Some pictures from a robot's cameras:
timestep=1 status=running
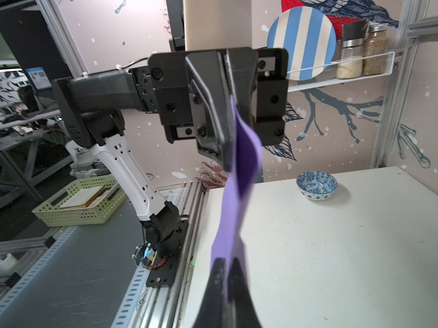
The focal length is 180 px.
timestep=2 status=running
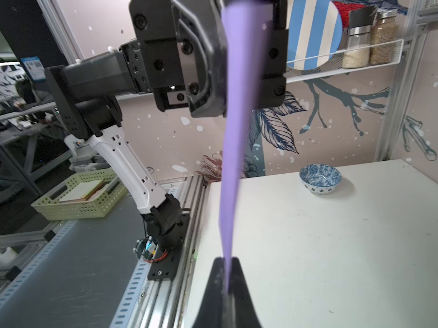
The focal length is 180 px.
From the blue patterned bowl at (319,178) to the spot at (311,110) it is 9.2 inches.
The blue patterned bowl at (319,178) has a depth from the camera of 24.3 inches.
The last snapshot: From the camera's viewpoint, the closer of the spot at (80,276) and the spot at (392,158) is the spot at (80,276).
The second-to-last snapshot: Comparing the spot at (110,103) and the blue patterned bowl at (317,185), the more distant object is the blue patterned bowl at (317,185).
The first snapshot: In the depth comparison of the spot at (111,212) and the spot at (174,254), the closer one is the spot at (174,254).
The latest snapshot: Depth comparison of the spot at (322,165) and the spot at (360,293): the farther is the spot at (322,165).
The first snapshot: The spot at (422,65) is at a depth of 20.4 inches.
